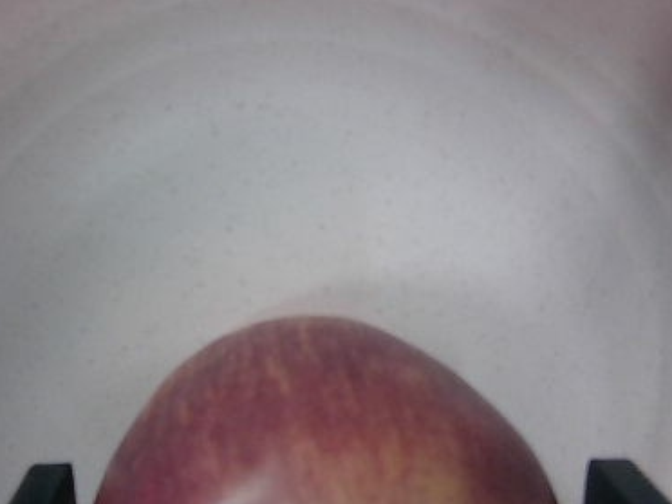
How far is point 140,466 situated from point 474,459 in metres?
0.046

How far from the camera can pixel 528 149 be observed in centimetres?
15.2

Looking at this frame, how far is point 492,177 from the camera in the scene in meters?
0.155

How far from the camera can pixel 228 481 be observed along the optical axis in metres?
0.107

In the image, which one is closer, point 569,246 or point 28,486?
point 28,486

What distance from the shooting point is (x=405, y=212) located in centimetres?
15.7

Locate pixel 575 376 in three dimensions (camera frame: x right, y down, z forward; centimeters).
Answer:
(4.5, 2.4, 16.4)

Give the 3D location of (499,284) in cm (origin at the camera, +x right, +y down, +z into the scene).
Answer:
(3.0, 0.6, 16.0)

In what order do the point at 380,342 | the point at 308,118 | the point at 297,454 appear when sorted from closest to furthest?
the point at 297,454
the point at 380,342
the point at 308,118

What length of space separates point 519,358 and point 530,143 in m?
0.041

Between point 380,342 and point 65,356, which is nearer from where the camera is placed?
point 380,342

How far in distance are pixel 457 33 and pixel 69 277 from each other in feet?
0.275

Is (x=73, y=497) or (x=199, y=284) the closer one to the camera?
(x=73, y=497)

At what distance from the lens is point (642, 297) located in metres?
0.158

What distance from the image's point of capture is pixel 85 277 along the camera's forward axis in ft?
0.523

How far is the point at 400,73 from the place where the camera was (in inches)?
5.87

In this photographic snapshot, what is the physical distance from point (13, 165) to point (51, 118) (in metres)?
0.012

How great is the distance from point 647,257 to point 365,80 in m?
0.059

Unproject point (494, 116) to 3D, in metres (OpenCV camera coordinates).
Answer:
(0.027, -0.023, 0.151)

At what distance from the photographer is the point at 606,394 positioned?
0.164 m

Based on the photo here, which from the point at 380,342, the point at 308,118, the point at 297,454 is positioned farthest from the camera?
the point at 308,118

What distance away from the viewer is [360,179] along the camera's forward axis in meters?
0.156

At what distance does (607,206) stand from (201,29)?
0.077m
